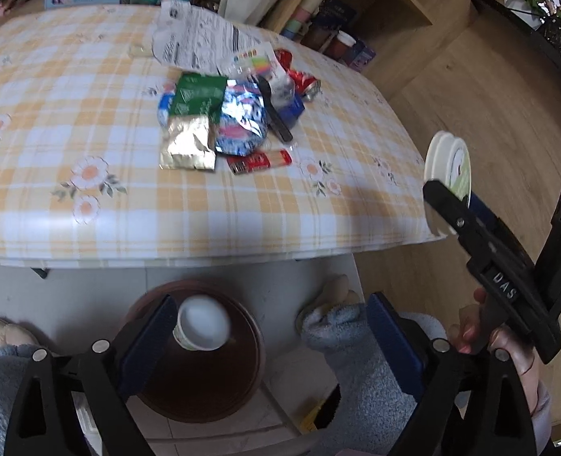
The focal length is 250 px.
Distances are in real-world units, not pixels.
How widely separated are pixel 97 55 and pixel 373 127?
571 millimetres

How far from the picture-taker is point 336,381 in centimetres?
74.6

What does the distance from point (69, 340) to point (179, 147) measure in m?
0.608

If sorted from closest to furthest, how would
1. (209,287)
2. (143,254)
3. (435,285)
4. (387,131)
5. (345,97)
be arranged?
(143,254)
(209,287)
(345,97)
(387,131)
(435,285)

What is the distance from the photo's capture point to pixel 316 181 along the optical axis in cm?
32.5

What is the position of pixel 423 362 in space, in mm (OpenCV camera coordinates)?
(48, 44, 63)

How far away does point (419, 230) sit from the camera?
17.83 inches

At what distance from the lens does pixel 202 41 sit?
0.222 meters

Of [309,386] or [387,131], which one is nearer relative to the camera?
[387,131]

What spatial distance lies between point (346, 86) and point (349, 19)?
0.502 m

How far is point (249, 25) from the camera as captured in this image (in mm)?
487

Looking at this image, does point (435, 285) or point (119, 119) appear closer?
point (119, 119)

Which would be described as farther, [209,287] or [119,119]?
[209,287]

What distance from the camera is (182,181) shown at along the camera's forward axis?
0.226m

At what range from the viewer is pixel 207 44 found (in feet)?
0.744

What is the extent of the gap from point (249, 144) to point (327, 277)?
2.449 ft

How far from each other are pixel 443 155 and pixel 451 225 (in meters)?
0.054

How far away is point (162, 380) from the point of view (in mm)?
445

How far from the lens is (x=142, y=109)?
0.767ft

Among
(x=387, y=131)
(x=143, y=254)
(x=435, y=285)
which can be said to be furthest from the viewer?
(x=435, y=285)

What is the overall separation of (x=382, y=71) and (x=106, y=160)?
0.902 m

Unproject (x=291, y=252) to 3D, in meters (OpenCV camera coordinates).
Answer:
(0.013, 0.028, 0.282)

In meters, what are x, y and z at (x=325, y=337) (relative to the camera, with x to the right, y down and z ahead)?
(0.104, 0.251, 0.526)
